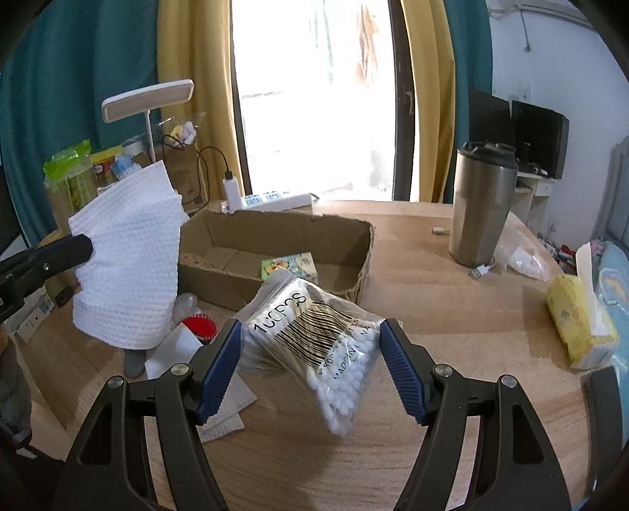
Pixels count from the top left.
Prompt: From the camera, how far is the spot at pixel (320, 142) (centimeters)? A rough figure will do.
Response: 173 centimeters

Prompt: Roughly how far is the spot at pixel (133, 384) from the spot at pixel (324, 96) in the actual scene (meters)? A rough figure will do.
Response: 1.74 meters

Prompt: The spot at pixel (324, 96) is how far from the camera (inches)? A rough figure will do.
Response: 54 inches

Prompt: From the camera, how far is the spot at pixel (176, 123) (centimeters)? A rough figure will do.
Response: 46 centimeters

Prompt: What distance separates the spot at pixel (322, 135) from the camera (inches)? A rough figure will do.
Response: 65 inches

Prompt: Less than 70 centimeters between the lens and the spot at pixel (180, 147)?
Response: Yes

